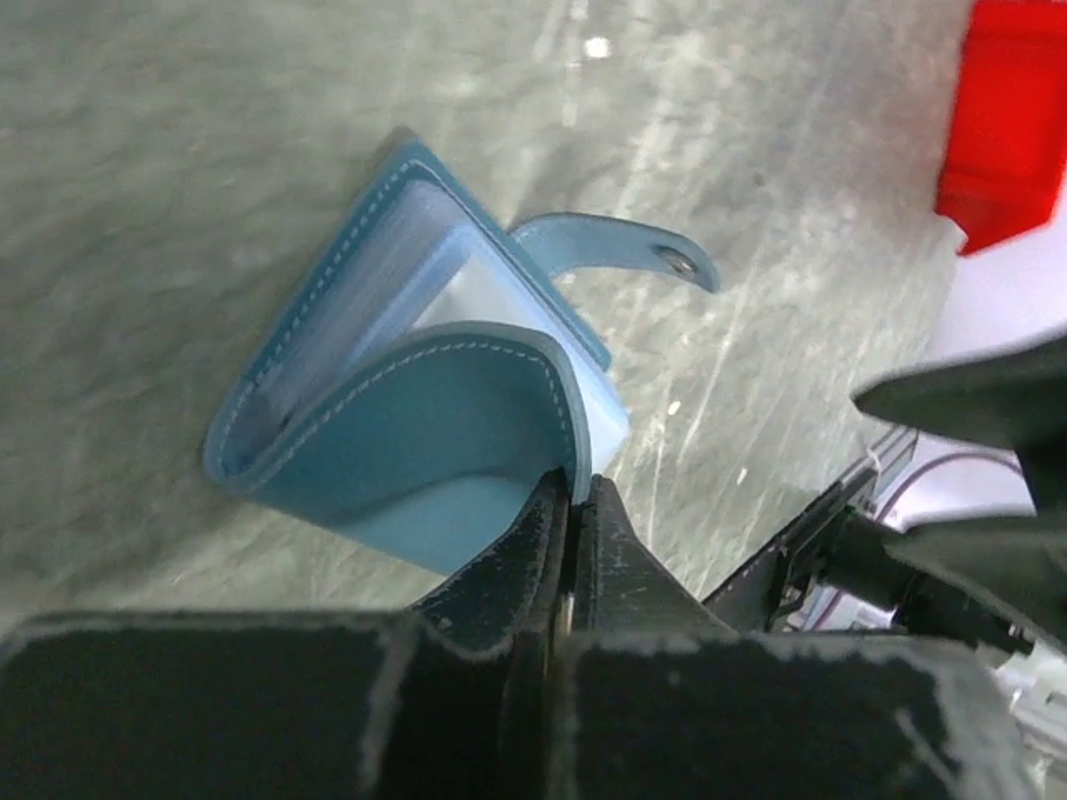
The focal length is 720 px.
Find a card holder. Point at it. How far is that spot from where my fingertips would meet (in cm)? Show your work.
Where the fingertips would meet: at (583, 489), depth ≈ 14.9 cm
Card holder: at (420, 392), depth ≈ 13.5 cm
Forward = object depth - fingertip depth = 13.5 - 14.9 = -1.4 cm
Right of the fingertips ≈ -3.0 cm
Down from the fingertips ≈ -2.0 cm
Straight-line distance = sqrt(forward^2 + right^2 + down^2) = sqrt((-1.4)^2 + (-3.0)^2 + (-2.0)^2) = 3.9 cm
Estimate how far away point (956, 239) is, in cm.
62.9
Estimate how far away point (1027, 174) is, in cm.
47.3
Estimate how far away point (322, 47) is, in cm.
12.8
